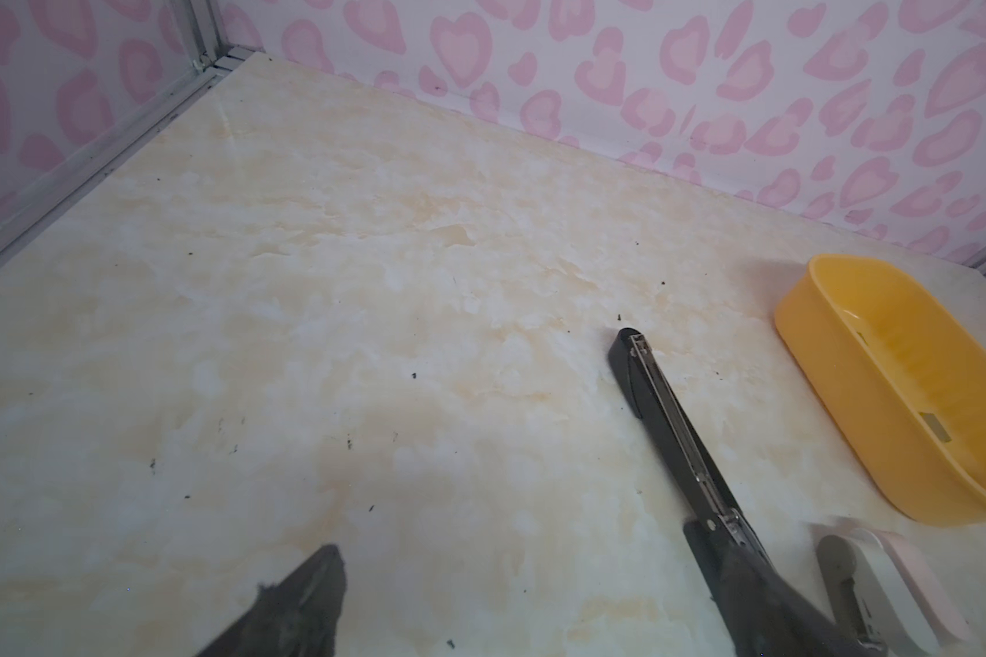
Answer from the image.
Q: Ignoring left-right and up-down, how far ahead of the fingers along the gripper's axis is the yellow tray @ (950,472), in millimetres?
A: About 141 millimetres along the axis.
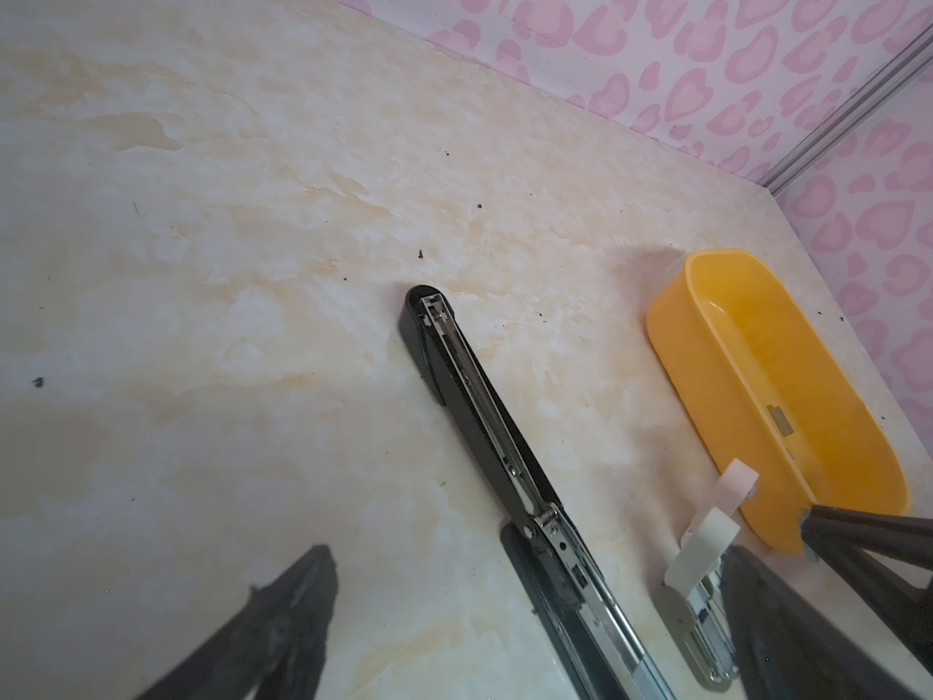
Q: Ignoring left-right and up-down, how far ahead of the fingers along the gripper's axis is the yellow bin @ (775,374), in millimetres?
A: About 295 millimetres along the axis.
